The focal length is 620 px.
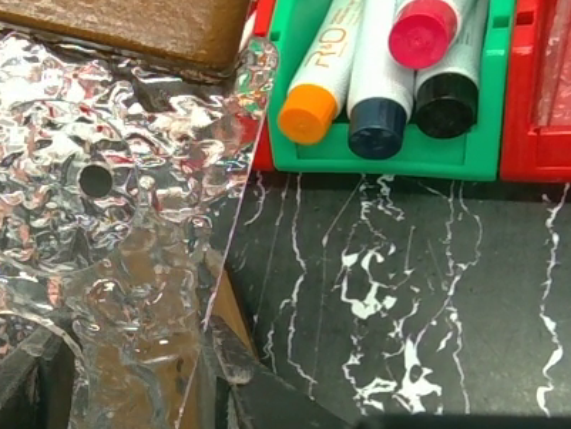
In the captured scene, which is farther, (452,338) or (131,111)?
(452,338)

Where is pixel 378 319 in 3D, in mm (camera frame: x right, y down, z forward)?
(50, 60, 359)

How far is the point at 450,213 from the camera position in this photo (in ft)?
1.212

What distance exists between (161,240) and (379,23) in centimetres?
26.0

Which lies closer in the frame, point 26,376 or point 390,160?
point 26,376

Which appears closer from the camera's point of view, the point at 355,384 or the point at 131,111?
the point at 131,111

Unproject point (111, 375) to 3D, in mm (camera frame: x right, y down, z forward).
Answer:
(-37, 35, 128)

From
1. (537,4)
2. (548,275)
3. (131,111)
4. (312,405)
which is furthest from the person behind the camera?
(548,275)

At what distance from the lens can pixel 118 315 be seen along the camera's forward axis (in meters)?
0.125

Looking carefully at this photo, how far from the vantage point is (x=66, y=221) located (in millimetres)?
119

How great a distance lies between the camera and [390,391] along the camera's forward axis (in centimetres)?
34.4

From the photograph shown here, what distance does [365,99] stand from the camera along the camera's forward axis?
325mm

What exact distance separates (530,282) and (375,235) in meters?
0.083

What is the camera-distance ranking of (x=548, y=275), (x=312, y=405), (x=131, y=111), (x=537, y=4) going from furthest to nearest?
(x=548, y=275), (x=537, y=4), (x=131, y=111), (x=312, y=405)

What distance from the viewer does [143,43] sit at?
10.7 cm

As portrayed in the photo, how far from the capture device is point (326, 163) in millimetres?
366

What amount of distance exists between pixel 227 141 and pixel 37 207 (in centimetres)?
4.0

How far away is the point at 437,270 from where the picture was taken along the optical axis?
0.360 metres

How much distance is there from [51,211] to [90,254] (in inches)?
0.46

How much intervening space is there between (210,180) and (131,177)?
15 millimetres

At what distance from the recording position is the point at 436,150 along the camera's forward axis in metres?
0.341

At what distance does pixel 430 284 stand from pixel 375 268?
3.1 centimetres

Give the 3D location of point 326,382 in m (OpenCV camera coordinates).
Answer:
(0.023, 0.095, 0.354)
